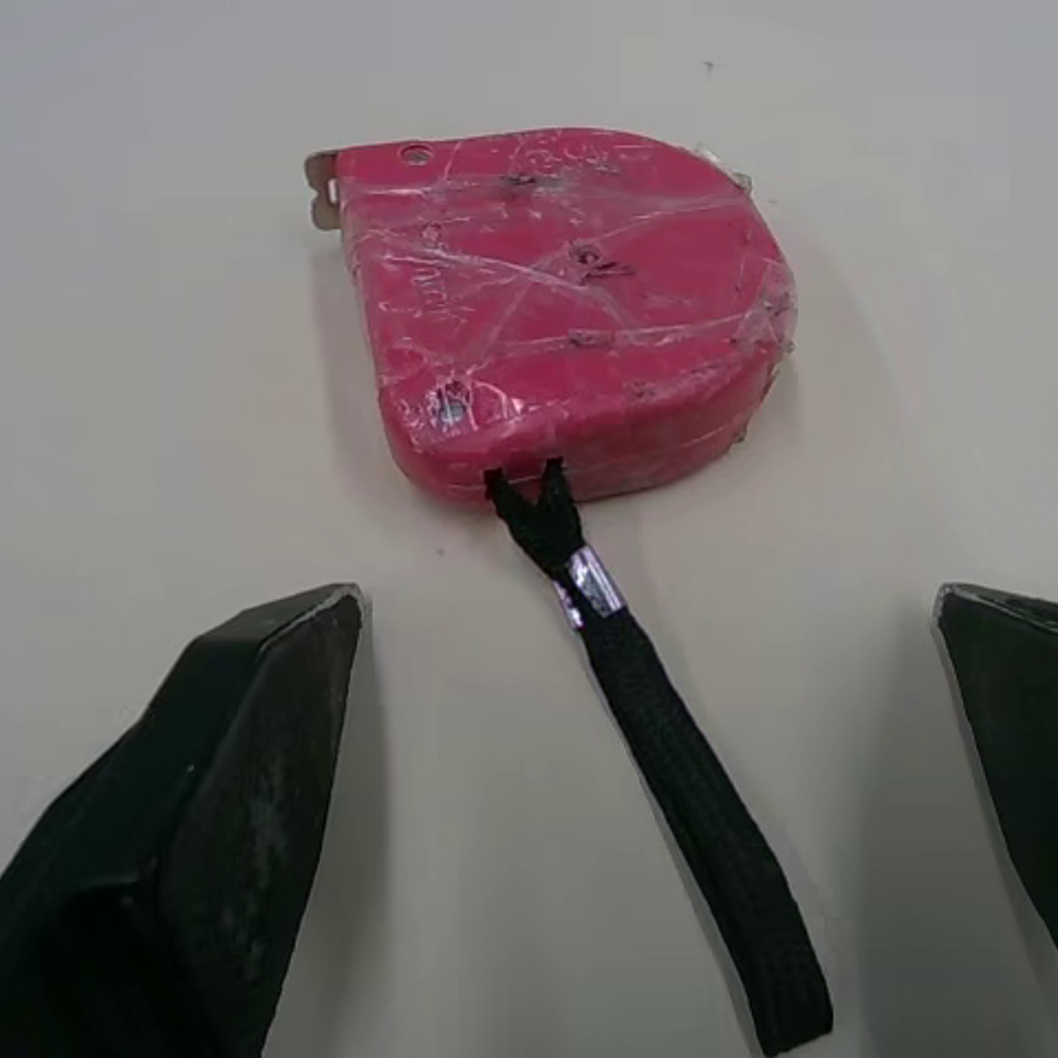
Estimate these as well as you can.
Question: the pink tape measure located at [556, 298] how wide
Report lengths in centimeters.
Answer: Approx. 5.3 cm.

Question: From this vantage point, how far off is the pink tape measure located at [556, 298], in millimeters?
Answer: Approx. 105 mm.

